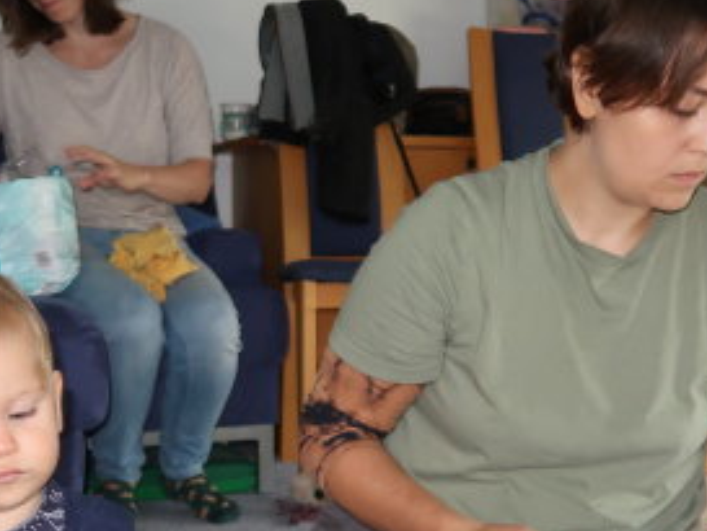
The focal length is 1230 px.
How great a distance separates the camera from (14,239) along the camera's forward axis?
206cm

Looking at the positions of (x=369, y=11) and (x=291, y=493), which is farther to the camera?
(x=369, y=11)

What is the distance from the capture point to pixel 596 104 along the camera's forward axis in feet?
3.58

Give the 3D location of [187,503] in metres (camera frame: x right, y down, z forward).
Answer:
(-0.33, 0.48, 2.44)

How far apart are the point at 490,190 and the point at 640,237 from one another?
0.15m

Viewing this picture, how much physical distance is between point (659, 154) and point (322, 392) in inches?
14.9

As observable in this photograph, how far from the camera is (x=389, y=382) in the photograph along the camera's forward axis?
115 centimetres

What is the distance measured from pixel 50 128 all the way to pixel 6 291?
1549 mm

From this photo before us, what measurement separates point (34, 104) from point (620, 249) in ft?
5.33

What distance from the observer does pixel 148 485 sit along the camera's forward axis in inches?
101

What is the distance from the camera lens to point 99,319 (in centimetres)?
222

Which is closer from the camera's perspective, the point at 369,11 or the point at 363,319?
the point at 363,319

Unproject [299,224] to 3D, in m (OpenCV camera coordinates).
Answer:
(-0.13, -0.10, 2.95)

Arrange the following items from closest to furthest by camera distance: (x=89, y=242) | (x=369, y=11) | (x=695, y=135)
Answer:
(x=695, y=135)
(x=89, y=242)
(x=369, y=11)

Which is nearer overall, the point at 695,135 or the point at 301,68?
the point at 695,135

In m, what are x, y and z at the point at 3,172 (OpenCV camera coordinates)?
(-0.63, -0.17, 2.22)

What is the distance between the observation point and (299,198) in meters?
2.96

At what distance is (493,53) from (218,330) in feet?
3.31

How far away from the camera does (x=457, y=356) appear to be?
1155 millimetres

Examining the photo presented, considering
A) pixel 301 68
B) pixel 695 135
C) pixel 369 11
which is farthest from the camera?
pixel 369 11

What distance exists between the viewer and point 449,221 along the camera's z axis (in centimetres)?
115

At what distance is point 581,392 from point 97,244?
146cm

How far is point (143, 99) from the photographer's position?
2546 mm
